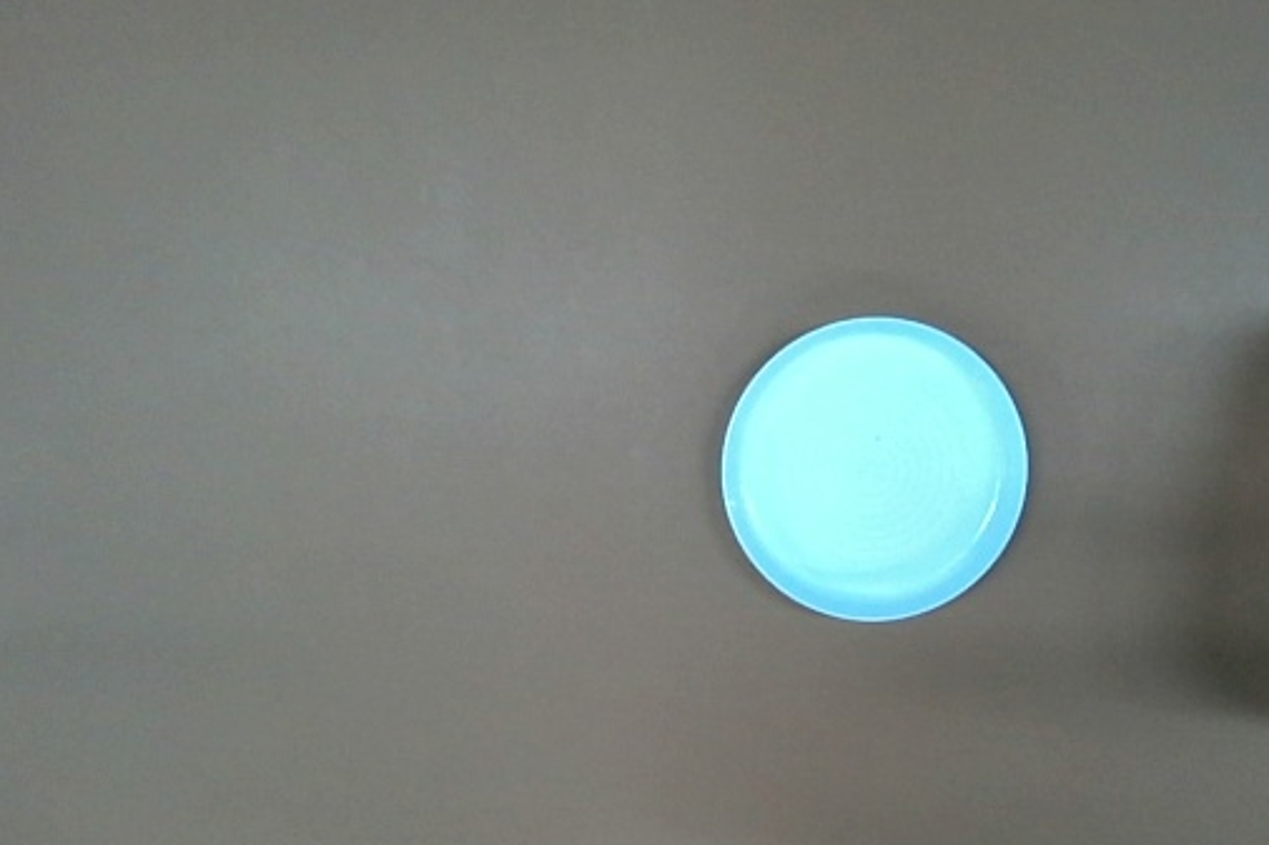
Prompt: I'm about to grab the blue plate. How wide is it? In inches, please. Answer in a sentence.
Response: For the blue plate, the width is 7.3 in.

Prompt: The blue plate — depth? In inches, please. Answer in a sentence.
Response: The blue plate has a depth from the camera of 23.9 in.

